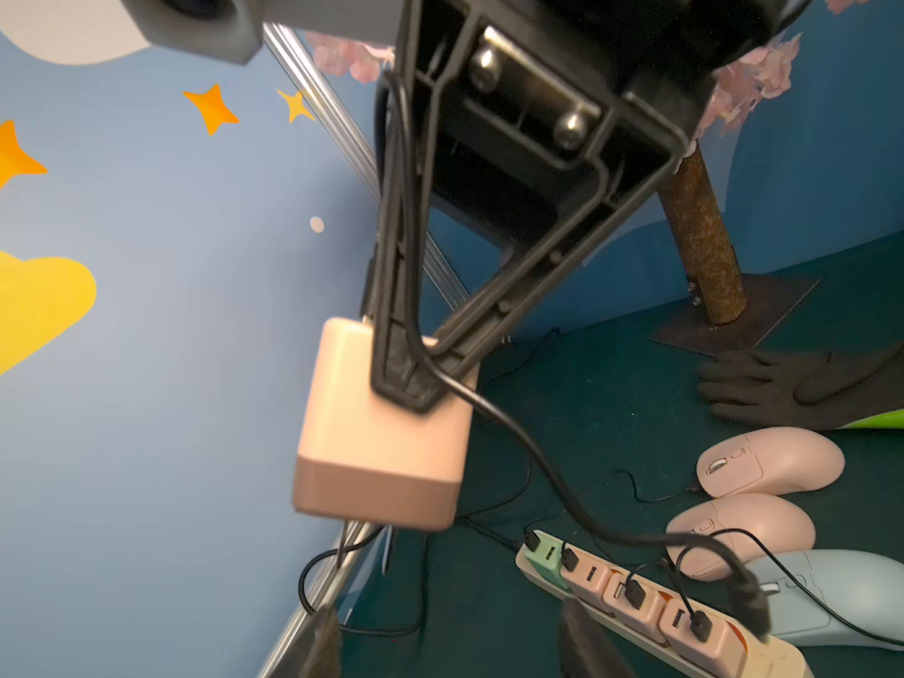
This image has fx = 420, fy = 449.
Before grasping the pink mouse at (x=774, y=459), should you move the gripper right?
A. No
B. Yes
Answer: B
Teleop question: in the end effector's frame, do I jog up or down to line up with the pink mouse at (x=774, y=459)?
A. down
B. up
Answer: A
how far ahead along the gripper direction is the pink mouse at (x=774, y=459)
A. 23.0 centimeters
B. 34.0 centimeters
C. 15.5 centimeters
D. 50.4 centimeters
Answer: A
